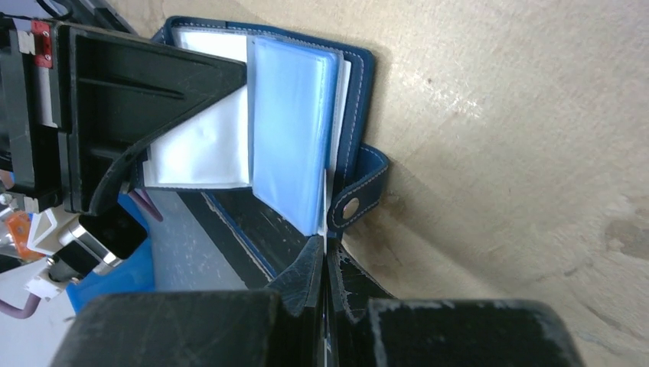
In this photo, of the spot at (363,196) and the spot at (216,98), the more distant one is the spot at (216,98).
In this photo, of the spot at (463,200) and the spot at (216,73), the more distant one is the spot at (216,73).
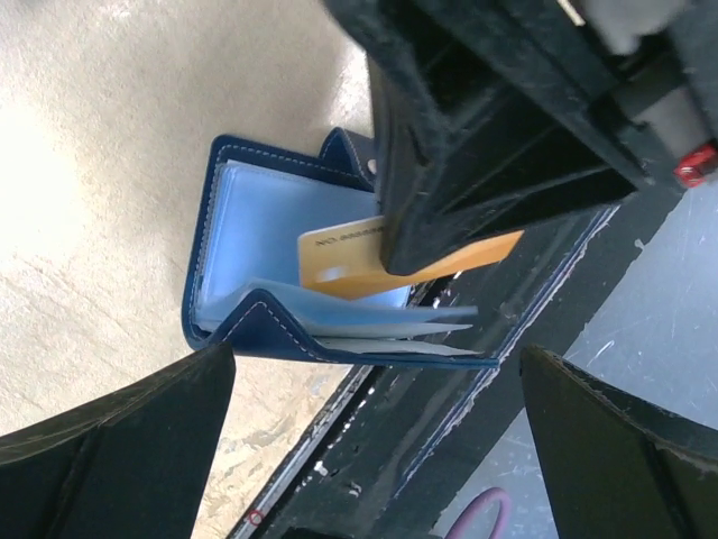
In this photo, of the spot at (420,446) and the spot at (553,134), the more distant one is the spot at (420,446).
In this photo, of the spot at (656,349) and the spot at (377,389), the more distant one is the spot at (656,349).
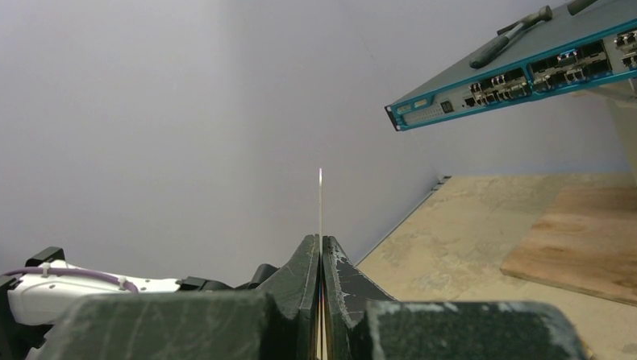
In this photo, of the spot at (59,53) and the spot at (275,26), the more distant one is the spot at (275,26).
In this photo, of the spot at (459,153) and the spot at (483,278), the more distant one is the spot at (459,153).
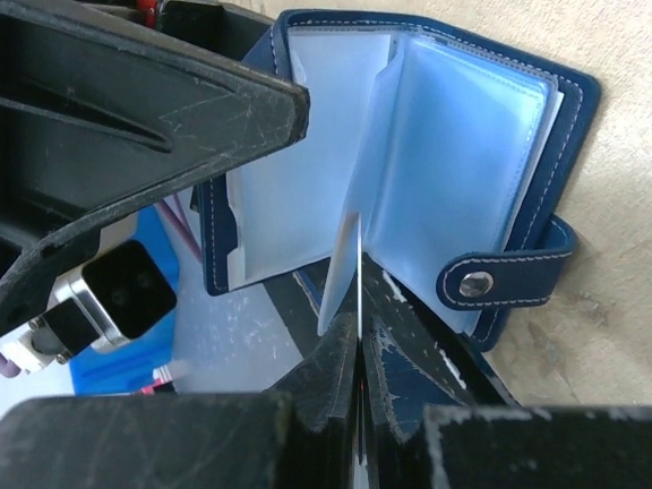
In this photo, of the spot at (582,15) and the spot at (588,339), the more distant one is the spot at (588,339).
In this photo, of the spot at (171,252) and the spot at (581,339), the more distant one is the spot at (171,252).
